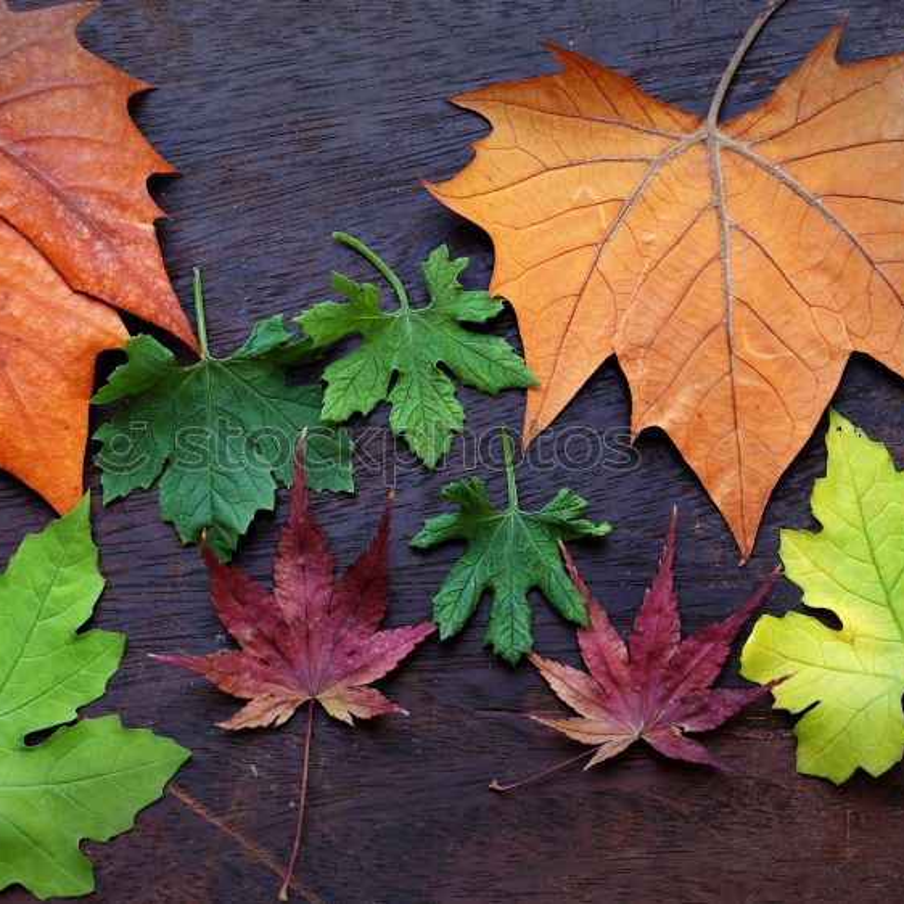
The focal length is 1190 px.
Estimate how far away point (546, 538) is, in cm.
28.4
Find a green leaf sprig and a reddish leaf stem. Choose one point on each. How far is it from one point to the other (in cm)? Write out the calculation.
Green leaf sprig: at (410, 351), depth ≈ 28.4 cm
Reddish leaf stem: at (301, 801), depth ≈ 28.0 cm
Difference in the image plane ≈ 10.9 cm
Depth difference = 28.4 - 28.0 = 0.4 cm
Straight-line distance = √(difference in the image plane² + depth difference²) = √(10.9² + 0.4²) = 10.9 cm
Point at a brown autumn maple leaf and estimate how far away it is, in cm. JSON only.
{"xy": [306, 632], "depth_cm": 27.8}
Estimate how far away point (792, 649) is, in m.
0.279
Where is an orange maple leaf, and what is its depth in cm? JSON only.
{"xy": [729, 251], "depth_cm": 28.4}
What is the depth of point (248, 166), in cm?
29.8
